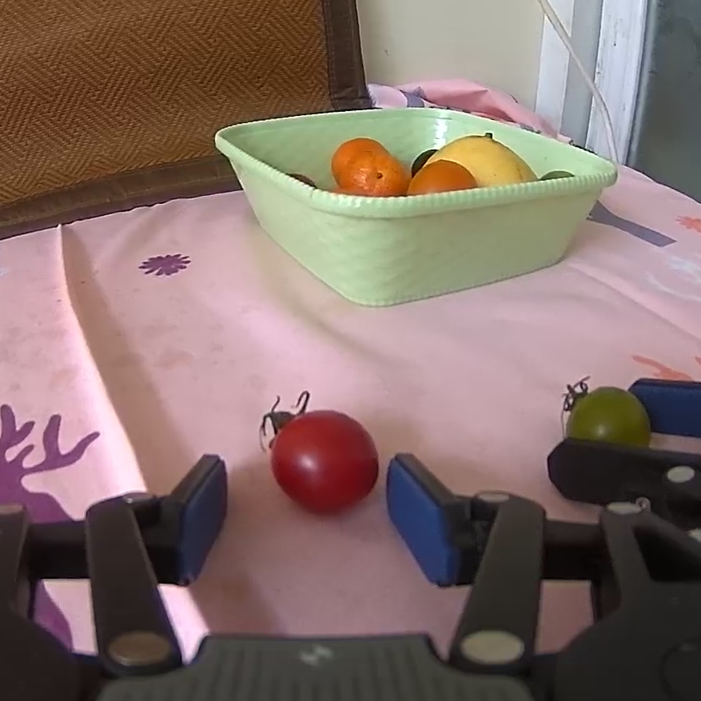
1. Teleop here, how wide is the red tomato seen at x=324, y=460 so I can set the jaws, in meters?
0.027
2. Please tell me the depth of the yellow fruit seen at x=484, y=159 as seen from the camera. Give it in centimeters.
25.4
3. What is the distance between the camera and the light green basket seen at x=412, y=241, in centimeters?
22.8
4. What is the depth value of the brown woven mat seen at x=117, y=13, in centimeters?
38.7
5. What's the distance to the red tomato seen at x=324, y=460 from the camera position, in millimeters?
149
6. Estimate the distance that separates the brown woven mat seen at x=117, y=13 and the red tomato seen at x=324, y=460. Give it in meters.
0.393
